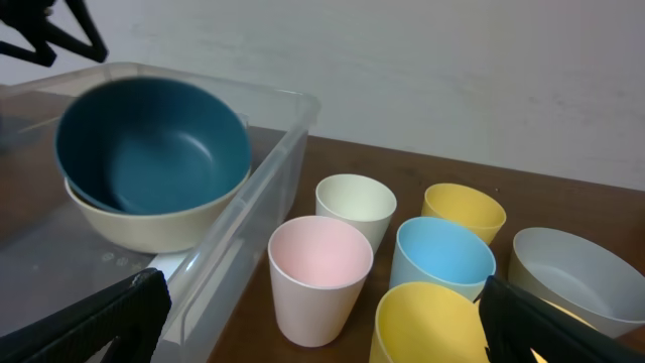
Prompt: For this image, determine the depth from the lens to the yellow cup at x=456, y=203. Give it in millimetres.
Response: It's roughly 351 millimetres from the lens.

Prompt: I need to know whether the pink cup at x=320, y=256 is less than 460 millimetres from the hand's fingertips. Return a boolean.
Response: True

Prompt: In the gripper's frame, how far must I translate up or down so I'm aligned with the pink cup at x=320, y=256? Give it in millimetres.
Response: Go 107 millimetres down.

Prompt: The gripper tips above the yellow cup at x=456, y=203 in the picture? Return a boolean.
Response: False.

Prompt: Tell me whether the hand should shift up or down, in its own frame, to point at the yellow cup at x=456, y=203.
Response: Move down.

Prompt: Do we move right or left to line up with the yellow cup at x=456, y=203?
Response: right

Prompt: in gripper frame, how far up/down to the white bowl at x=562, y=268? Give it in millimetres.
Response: It's 172 millimetres down in the gripper's frame.

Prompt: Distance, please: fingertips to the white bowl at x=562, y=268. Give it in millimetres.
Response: 392 millimetres, roughly.

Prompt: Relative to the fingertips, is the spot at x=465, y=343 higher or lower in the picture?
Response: In the picture, the spot at x=465, y=343 appears lower than the fingertips.

